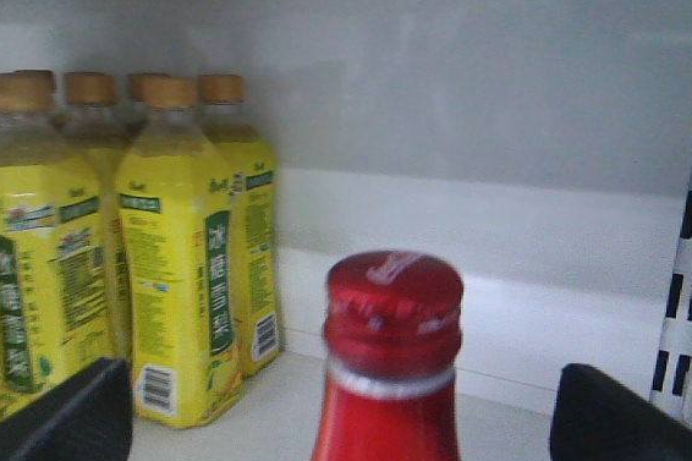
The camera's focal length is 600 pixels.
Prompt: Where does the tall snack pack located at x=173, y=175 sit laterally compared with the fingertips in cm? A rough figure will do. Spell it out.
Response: ten centimetres to the left

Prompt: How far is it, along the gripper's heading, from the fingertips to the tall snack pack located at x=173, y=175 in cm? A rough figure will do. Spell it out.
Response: twenty-five centimetres

